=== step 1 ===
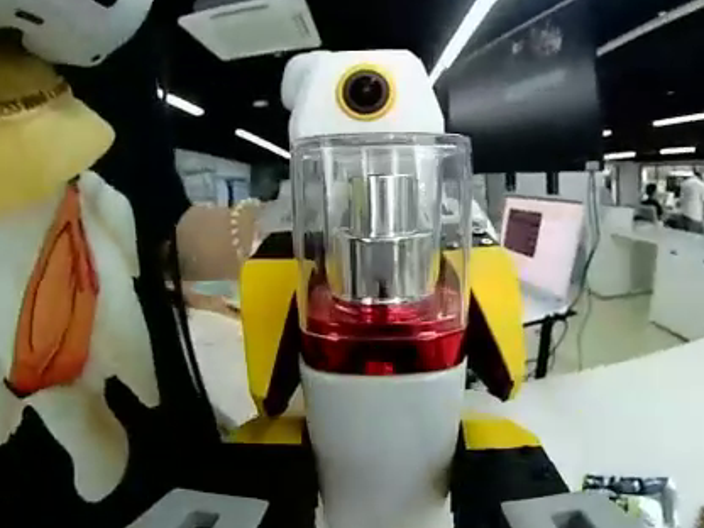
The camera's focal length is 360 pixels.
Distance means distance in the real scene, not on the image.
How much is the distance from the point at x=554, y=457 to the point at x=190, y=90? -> 4.89 m.
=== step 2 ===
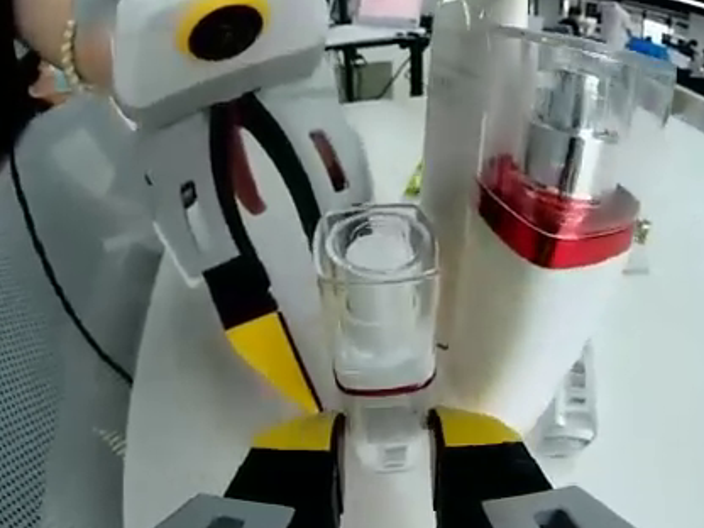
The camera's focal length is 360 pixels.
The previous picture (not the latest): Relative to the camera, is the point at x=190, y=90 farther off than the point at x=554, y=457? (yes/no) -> Yes.
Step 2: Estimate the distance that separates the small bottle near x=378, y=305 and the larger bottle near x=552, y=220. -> 0.04 m.
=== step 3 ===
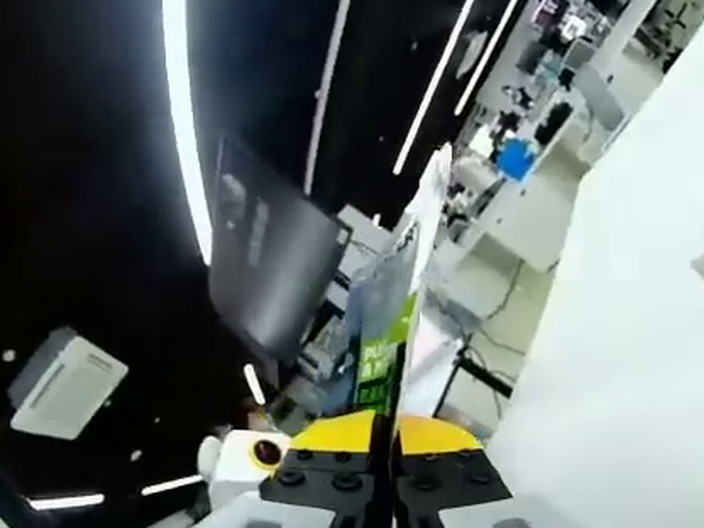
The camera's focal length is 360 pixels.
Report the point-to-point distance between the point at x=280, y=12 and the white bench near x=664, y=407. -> 2.87 m.
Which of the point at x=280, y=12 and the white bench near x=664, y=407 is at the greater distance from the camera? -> The point at x=280, y=12.
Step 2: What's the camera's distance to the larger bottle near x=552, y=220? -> 0.07 m.
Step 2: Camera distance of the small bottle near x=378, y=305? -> 0.08 m.
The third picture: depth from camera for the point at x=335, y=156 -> 4.18 m.
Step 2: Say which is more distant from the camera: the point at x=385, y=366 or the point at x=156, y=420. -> The point at x=156, y=420.
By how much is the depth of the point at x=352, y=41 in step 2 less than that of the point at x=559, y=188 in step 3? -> 1.75 m.
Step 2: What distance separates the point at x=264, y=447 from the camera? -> 0.08 m.
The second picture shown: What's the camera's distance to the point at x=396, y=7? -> 0.65 m.
